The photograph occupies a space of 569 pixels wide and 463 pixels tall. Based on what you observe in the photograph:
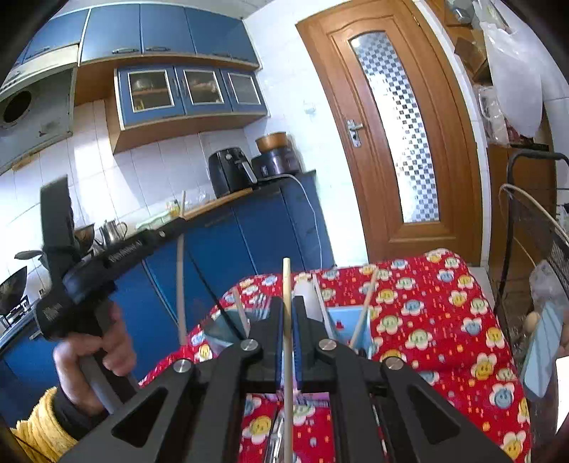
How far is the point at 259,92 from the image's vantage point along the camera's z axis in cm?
136.1

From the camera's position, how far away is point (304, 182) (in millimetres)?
1418

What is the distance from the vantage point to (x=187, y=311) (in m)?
0.77

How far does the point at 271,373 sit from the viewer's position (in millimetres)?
70

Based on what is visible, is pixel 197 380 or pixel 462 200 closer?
pixel 197 380

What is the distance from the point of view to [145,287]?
64.5cm

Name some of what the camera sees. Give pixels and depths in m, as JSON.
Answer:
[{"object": "blue box", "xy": [350, 321], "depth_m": 0.217}, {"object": "red-cloth bench", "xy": [445, 321], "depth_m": 0.246}, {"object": "wooden stick", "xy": [286, 303], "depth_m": 0.117}]

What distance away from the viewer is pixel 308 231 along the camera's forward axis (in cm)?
143.8

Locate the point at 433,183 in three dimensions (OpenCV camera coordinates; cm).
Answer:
(89.2, -38.5, 105.1)

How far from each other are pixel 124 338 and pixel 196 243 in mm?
715

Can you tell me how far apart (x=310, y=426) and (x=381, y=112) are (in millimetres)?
1427

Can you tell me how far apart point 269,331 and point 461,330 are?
293mm

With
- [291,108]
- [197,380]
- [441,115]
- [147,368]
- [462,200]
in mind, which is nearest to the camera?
[197,380]

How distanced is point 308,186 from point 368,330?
1.37m

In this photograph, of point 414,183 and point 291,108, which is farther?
point 291,108

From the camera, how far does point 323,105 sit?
1.21 metres

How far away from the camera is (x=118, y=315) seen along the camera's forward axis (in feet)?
0.45

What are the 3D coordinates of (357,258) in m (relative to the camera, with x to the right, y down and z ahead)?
(0.553, 0.085, 1.617)
